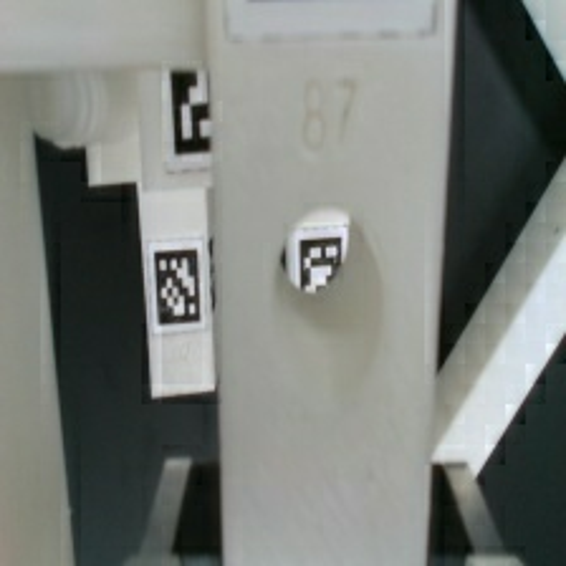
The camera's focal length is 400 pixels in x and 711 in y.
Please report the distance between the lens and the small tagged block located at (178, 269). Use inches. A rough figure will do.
7 in

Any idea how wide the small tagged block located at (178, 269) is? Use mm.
26 mm

